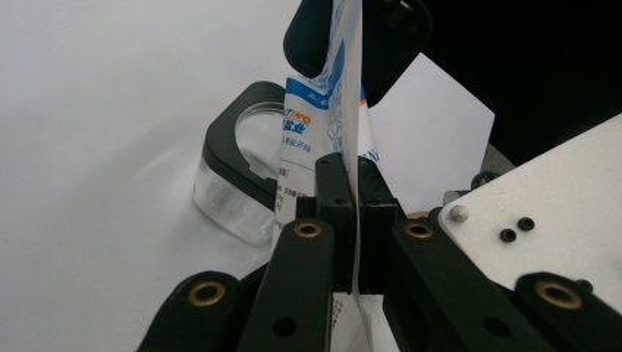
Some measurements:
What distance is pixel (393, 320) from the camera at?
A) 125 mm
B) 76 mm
B
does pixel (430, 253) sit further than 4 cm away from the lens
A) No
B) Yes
B
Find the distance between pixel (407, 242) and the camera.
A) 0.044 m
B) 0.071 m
B
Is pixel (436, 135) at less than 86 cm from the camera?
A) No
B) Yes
B
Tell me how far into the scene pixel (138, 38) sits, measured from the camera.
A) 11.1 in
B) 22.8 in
A
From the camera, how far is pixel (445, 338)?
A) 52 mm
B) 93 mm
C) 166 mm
A
